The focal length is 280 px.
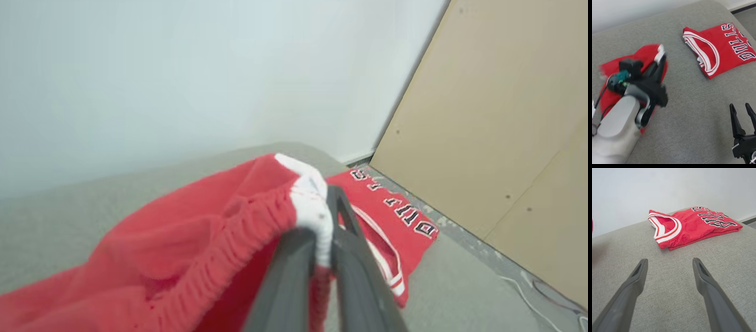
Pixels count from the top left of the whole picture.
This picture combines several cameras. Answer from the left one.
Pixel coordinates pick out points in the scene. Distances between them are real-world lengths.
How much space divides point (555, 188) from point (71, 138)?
4.085 feet

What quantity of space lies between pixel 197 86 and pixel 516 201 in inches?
41.82

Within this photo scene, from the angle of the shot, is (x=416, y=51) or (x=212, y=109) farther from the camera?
(x=416, y=51)

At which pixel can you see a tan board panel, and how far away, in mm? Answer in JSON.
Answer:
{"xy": [546, 109], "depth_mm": 811}

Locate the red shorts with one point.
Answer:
(171,254)

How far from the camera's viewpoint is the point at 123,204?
0.946 feet

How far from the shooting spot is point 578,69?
2.430 feet

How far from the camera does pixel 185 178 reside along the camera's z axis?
37.0 cm

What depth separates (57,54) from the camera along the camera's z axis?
36.5cm

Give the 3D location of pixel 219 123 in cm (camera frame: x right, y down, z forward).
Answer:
(-15.8, -9.0, 61.9)

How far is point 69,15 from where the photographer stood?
35.6 cm

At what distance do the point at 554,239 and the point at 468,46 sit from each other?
724 millimetres

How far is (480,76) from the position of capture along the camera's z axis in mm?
937

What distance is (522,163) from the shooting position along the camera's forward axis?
0.88 m

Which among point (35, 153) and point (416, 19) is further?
point (416, 19)

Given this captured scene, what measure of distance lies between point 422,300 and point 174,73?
506mm

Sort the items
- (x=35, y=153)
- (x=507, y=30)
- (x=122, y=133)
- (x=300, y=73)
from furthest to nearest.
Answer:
1. (x=507, y=30)
2. (x=300, y=73)
3. (x=122, y=133)
4. (x=35, y=153)

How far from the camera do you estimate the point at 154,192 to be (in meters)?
0.32

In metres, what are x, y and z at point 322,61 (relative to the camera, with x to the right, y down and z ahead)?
(0.073, -0.270, 0.746)
